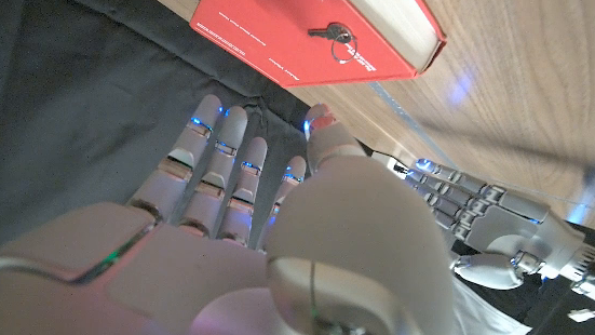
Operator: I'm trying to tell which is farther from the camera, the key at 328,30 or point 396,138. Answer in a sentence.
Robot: Measured from the camera, the farther of the key at 328,30 and point 396,138 is point 396,138.
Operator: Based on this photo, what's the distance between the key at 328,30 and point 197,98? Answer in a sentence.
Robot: distance from the key at 328,30 to point 197,98 is roughly 379 mm
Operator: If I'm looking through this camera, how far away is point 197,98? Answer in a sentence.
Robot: The estimated depth of point 197,98 from the camera is 485 mm.
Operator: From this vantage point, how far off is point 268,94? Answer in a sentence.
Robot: Point 268,94 lies at roughly 595 mm from the camera.
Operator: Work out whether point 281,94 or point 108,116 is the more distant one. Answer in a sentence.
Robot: Of point 281,94 and point 108,116, the more remote from the camera is point 281,94.
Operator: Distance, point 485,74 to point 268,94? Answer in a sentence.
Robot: The real-world distance between point 485,74 and point 268,94 is approximately 442 mm.
